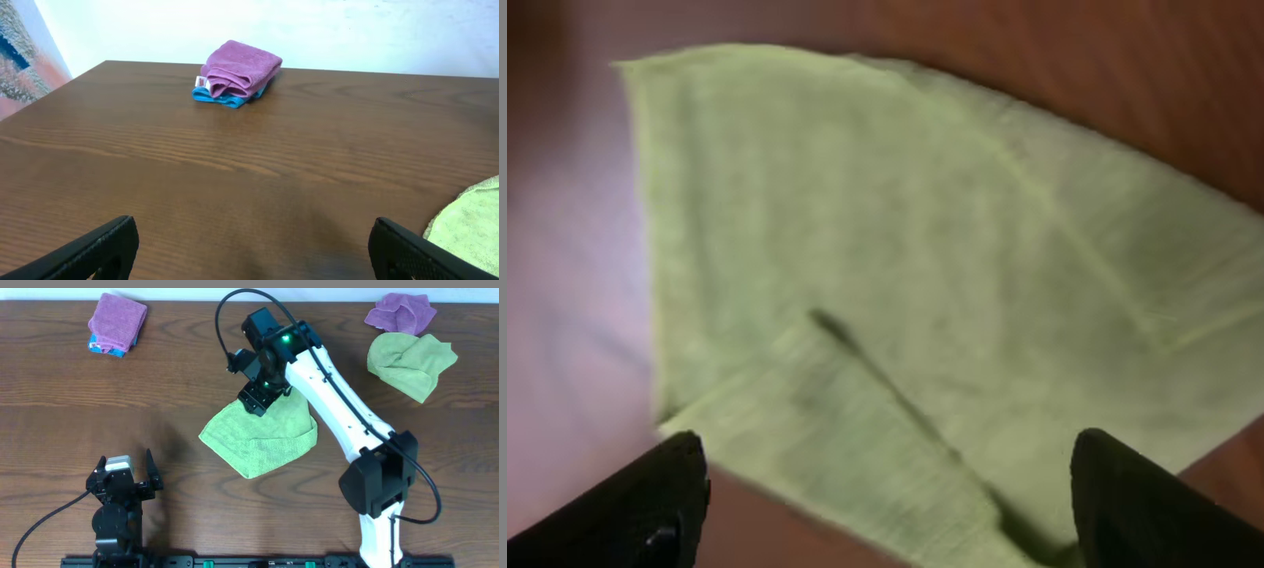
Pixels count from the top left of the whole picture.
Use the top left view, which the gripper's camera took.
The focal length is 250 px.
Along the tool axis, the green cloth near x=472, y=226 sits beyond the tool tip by 0.124 m.
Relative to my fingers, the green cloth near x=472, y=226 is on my right.
